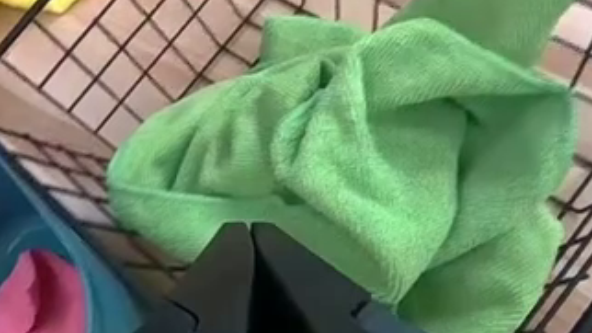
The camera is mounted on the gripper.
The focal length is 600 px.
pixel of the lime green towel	(372, 164)
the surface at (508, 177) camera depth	25.8 centimetres
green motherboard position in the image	not in the image
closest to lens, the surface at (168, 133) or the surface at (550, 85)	the surface at (550, 85)
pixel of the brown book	not found
